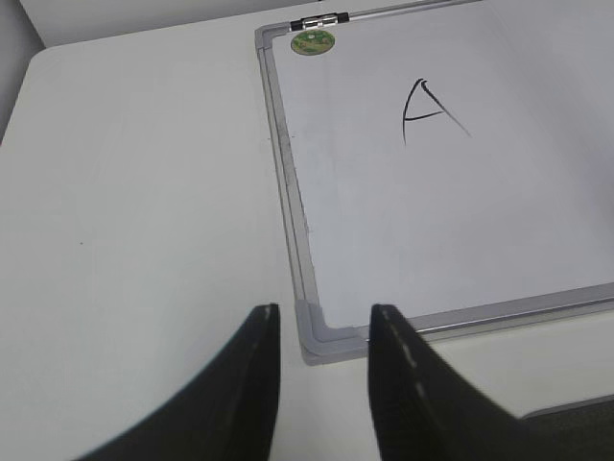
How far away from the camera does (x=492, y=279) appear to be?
36.8 centimetres

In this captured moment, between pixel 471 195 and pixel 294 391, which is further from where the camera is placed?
pixel 471 195

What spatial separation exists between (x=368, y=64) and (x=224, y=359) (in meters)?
0.518

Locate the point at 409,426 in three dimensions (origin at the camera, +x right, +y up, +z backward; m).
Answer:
(0.017, -0.034, -0.077)

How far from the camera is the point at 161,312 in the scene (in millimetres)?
380

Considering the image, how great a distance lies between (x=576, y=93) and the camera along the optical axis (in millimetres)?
492

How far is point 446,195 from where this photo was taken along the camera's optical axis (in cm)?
42.4

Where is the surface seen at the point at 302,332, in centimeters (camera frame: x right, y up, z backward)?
(-0.3, -8.8, -35.3)

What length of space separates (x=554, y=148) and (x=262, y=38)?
373 mm

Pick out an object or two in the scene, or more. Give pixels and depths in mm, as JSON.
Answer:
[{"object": "blackboard", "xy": [451, 191], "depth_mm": 427}]

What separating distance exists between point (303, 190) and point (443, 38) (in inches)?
11.25

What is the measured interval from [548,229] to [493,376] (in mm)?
138

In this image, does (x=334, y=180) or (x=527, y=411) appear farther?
(x=334, y=180)

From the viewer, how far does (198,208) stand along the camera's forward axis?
0.446m

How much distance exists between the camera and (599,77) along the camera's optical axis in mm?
505

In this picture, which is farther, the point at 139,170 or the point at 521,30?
the point at 521,30

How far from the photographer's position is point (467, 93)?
50.8 cm

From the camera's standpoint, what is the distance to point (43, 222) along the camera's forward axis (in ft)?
1.484
